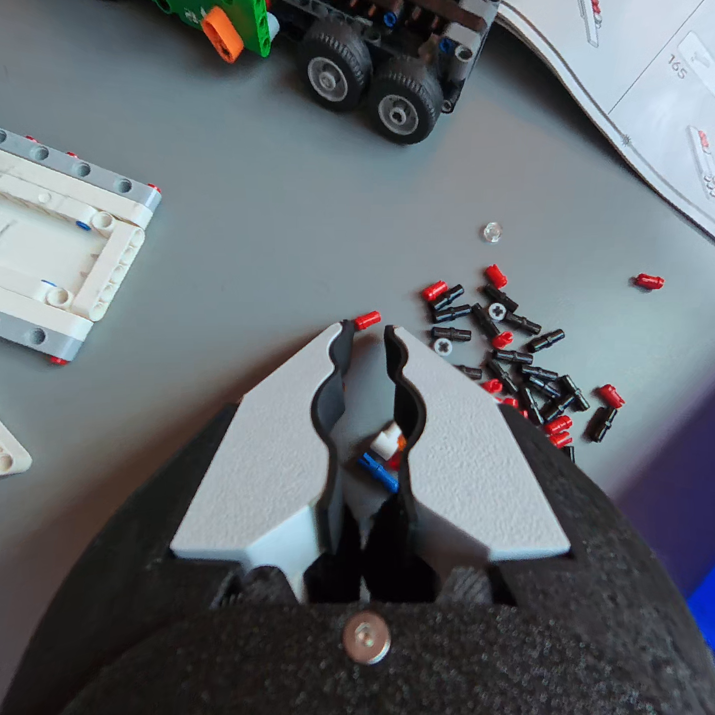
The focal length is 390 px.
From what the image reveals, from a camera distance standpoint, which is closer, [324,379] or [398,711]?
[398,711]

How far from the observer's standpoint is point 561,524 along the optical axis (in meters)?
0.07

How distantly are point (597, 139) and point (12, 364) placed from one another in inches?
10.55

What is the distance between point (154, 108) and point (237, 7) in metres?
0.05

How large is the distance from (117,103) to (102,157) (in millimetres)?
26

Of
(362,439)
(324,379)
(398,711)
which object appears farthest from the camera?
(362,439)

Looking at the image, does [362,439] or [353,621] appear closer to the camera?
[353,621]

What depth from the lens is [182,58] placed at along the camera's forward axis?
17.7 cm

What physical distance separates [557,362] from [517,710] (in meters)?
0.14

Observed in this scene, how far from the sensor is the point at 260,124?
17.4cm

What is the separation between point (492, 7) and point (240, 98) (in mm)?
109

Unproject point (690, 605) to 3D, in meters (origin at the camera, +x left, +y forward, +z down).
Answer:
(-0.128, 0.141, 0.096)

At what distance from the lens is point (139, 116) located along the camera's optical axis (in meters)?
0.17

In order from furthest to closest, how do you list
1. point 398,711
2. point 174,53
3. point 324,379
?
point 174,53, point 324,379, point 398,711

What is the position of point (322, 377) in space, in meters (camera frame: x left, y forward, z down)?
(0.009, 0.104, 0.006)

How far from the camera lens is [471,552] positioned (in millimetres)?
62

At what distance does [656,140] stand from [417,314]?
0.15m

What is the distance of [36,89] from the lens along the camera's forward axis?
168mm

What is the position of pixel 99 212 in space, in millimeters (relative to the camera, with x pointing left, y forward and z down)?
(96, 152, -54)

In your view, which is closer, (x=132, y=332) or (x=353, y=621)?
(x=353, y=621)

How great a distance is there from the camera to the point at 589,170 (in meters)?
0.18

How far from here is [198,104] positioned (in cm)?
17.3

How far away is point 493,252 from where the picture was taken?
0.17m
